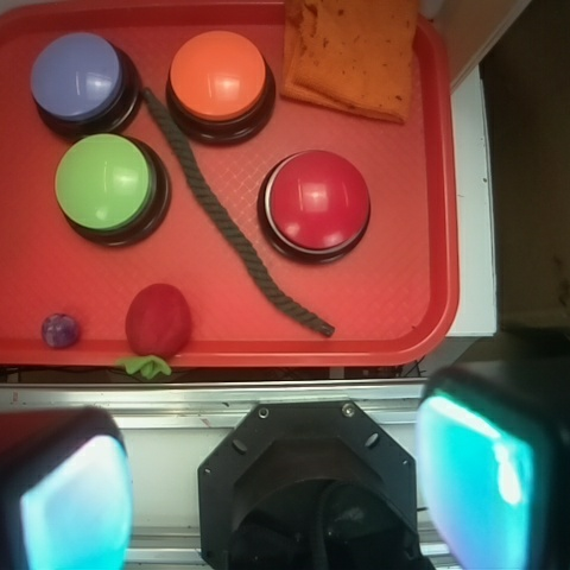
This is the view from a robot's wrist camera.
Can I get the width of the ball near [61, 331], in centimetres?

2.5

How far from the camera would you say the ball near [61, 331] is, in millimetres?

281

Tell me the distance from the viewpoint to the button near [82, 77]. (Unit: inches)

11.2

